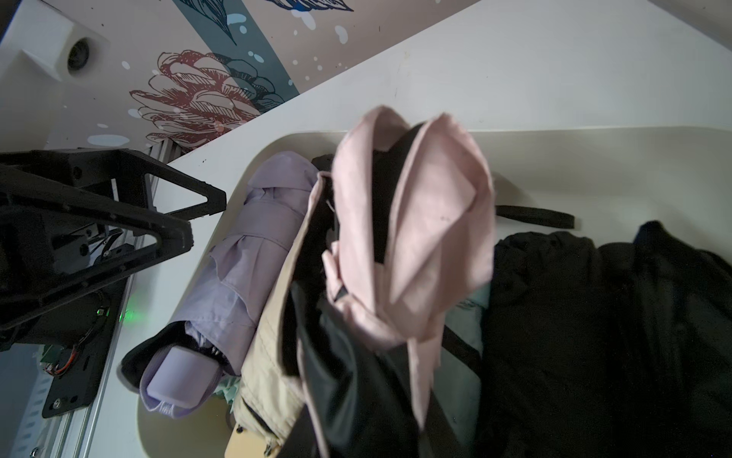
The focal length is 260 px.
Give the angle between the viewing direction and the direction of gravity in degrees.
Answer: 32
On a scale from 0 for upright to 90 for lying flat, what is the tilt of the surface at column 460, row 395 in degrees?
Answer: 72
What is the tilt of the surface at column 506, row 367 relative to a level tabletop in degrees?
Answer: 24
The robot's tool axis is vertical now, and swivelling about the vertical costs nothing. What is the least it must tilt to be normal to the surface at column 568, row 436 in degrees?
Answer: 16
